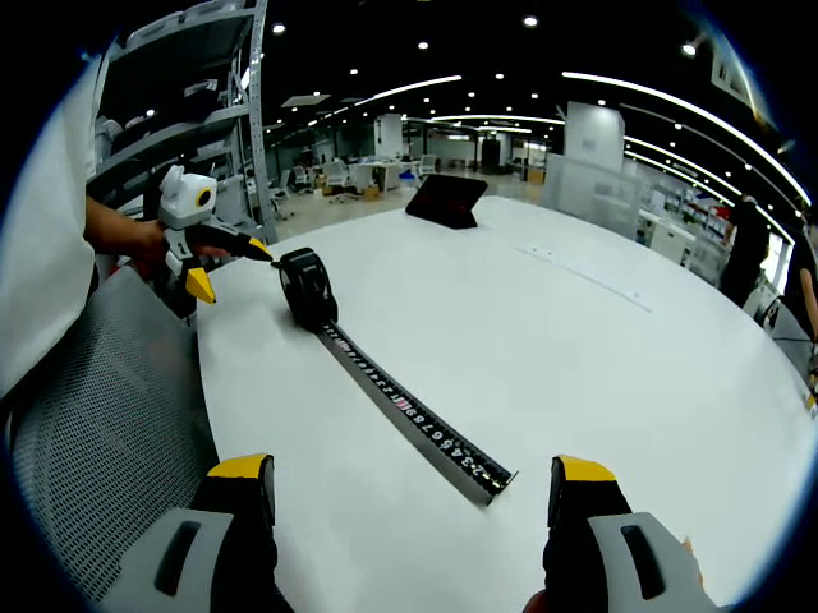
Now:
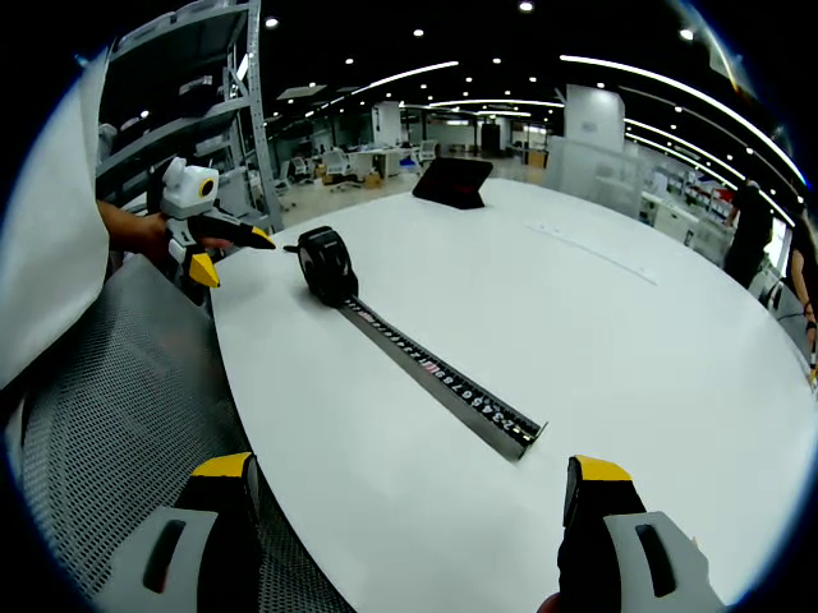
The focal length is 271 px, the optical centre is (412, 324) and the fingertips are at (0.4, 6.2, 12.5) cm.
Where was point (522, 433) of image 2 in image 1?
[492, 479]
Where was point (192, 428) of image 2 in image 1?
[169, 446]
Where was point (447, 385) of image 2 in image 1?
[417, 424]
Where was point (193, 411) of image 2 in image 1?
[171, 430]
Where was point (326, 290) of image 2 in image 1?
[305, 314]
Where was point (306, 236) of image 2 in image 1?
[286, 258]
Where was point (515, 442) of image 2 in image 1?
[484, 490]
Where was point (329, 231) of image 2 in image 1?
[309, 254]
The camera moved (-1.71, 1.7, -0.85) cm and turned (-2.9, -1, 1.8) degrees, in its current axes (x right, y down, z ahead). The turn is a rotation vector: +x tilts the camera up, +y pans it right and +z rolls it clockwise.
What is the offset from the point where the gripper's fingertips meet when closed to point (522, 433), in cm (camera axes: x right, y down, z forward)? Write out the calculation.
In image 1: (492, 479)
Lens distortion: too large to triangulate
Estimated depth ≈ 16.0 cm
Right of the camera ≈ 7.4 cm
Down from the camera ≈ 7.2 cm
From the fingertips = (right, down, depth) − fingertips = (7.4, 7.2, 16.0) − (0.4, 6.2, 12.5) = (7.0, 1.0, 3.5) cm
Between the fingers? no
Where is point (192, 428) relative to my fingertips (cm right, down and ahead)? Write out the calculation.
In image 1: (169, 446)
Lens distortion: too large to triangulate
Estimated depth ≈ 16.9 cm
Right of the camera ≈ -19.6 cm
Down from the camera ≈ 9.2 cm
From the fingertips = (right, down, depth) − fingertips = (-19.6, 9.2, 16.9) − (0.4, 6.2, 12.5) = (-20.0, 3.0, 4.4) cm
Between the fingers? no
